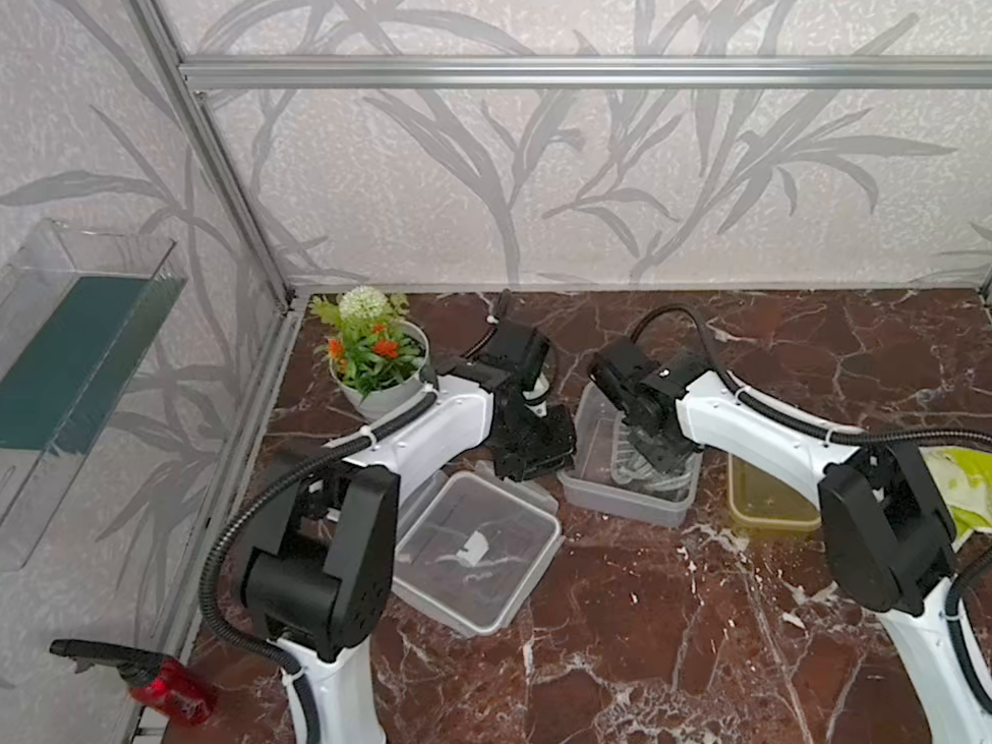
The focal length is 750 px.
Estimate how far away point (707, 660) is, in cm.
86.7
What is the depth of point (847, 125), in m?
1.054
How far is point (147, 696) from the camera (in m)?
0.750
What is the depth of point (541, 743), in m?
0.804
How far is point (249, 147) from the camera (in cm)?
106.2
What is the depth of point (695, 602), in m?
0.900
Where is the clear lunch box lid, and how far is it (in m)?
(478, 554), 0.944 m
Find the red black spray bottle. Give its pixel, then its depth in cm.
(165, 687), 75.1 cm
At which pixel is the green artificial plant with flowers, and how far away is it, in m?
(369, 346), 0.943 m
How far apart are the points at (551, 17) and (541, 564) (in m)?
0.674
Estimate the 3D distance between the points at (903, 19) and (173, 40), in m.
0.907
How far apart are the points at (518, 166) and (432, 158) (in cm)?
12.3
